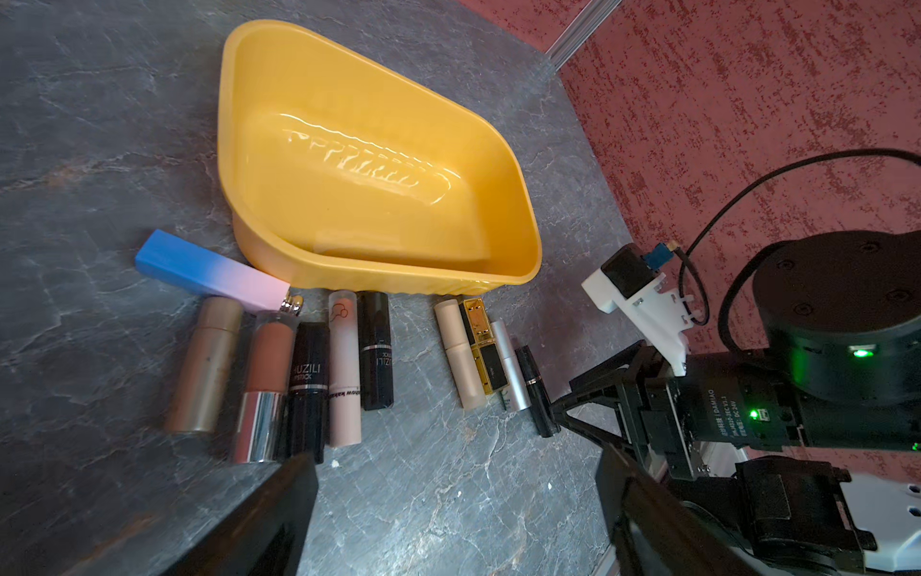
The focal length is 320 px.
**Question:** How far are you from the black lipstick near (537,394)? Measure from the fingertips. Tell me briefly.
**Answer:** My estimate: 8.8 inches.

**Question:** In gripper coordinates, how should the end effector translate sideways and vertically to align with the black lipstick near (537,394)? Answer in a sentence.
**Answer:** The in-plane displacement from the gripper axis to the black lipstick near (537,394) amounts to 2.9 inches to the right and 5.2 inches down.

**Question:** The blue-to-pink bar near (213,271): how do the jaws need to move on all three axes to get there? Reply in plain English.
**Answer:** Roughly 5.3 inches to the left, 0.5 inches up and 4.0 inches forward.

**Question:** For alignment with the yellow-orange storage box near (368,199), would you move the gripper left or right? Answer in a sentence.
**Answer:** Pretty sure it's left.

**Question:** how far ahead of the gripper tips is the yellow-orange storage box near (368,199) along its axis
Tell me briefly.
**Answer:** 8.6 inches along the approach axis.

